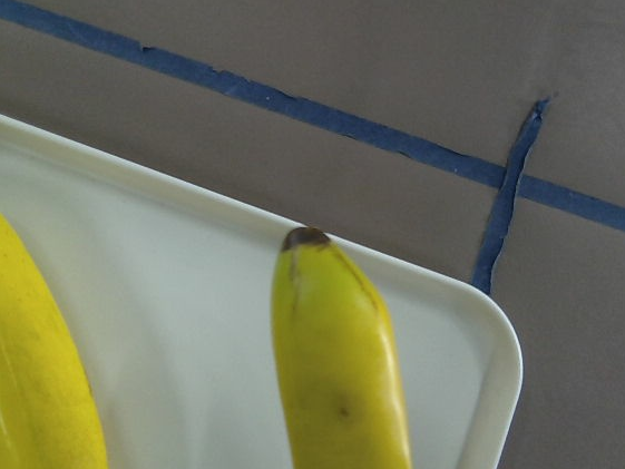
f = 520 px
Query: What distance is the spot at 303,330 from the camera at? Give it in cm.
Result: 12.5 centimeters
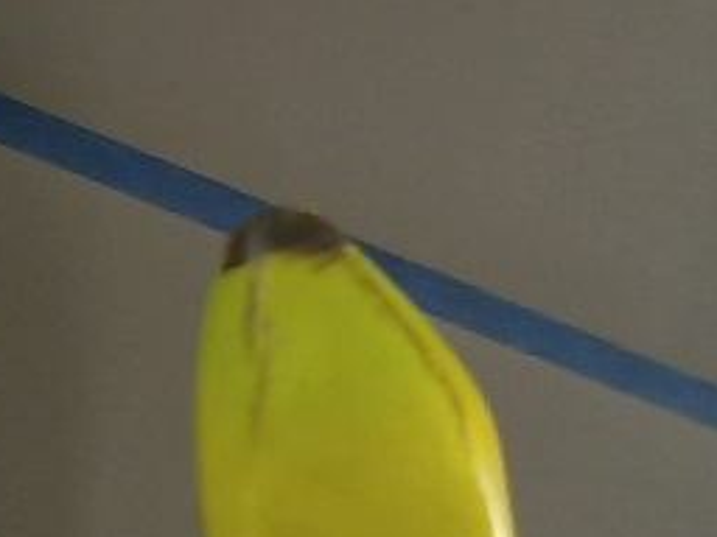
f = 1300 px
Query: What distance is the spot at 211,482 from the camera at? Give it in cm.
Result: 13.6 centimeters
